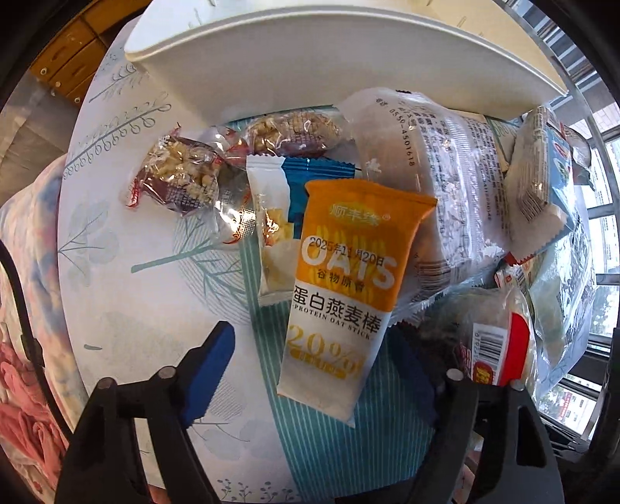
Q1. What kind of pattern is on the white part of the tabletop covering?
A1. It has a printed pattern of leaves and plant sprigs.

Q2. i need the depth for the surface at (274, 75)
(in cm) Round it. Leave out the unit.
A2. 9

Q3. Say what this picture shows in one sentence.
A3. A dark two-fingered gripper is poised over a table scattered with packaged snacks, with a white container at the far side.

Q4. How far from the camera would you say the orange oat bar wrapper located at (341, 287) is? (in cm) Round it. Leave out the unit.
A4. 10

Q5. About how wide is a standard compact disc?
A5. A standard compact disc is about 12 centimetres across.

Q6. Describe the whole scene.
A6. Various wrapped snacks lie on a patterned table covering, in front of a large white container. Two dark gripper fingers reach in from the bottom of the view. There is wooden furniture with drawers at the upper left, patterned fabric on the left, and bright windows on the right.

